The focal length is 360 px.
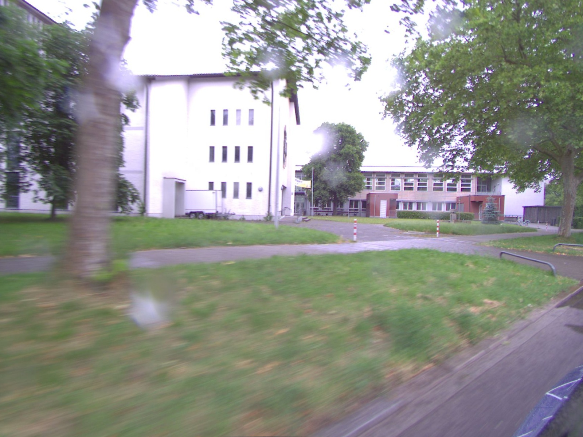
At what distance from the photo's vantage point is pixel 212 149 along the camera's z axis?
30.6m

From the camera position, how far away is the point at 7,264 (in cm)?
619

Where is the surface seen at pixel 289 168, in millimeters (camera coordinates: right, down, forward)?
(-330, -5595, 41705)

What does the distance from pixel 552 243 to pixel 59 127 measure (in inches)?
962

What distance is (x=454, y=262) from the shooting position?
9.81m

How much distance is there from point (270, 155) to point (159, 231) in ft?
59.0

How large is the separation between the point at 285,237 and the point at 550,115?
1390 cm

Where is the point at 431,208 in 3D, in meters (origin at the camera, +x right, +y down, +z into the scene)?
(24.56, -1.65, 65.63)

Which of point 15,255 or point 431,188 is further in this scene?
point 431,188

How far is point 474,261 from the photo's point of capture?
9.96 metres

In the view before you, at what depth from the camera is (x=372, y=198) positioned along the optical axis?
59.0m

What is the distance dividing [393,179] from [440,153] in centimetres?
5099

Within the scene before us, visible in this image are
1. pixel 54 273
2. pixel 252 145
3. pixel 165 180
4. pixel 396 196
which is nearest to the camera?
pixel 54 273

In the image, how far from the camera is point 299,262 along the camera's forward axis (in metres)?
8.00

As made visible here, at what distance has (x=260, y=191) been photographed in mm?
30103

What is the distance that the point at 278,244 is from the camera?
12.0 m

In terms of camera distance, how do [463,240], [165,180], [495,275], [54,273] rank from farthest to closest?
[165,180] > [463,240] > [495,275] > [54,273]

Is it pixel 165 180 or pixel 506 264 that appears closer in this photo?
pixel 506 264

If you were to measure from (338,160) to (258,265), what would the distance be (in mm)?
51096

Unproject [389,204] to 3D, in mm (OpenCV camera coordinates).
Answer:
(15452, -2133, 58702)

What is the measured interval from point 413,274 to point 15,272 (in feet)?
22.4

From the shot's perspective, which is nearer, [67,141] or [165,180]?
[67,141]

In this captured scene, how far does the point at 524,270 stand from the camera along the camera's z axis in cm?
896
